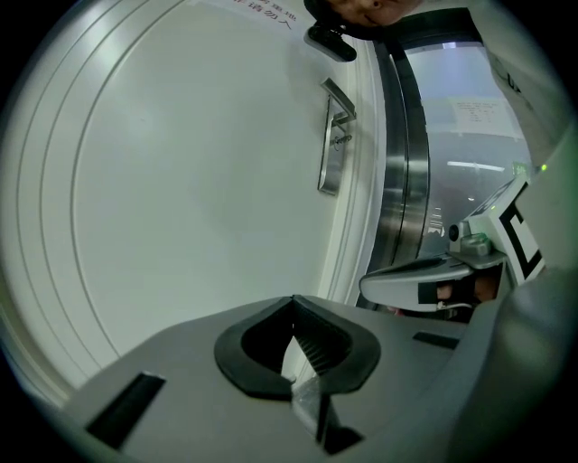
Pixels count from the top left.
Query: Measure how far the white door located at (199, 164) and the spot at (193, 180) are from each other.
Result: 2.4 cm.
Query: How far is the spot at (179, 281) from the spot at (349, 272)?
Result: 40.6 cm.
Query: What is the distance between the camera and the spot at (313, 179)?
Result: 28.9 cm.
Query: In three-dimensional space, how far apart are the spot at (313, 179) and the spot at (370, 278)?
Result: 23.8 cm.
